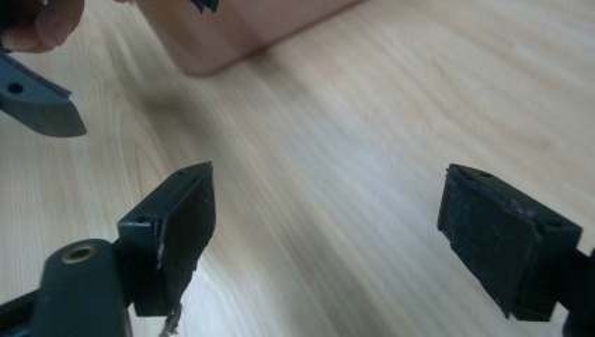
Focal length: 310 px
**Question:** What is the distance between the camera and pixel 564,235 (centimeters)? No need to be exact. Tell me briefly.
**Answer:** Pixel 564,235 appears at a camera distance of 6 cm.

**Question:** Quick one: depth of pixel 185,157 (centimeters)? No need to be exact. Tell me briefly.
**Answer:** The estimated depth of pixel 185,157 from the camera is 21 cm.

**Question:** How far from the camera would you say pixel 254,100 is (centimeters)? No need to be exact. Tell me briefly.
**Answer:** The distance from the camera to pixel 254,100 is 24 cm.

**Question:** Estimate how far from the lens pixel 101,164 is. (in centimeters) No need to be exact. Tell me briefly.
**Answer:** The z-distance from the camera to pixel 101,164 is 22 cm.

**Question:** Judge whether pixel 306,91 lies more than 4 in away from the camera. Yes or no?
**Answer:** Yes

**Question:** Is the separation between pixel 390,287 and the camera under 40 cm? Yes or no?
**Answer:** Yes

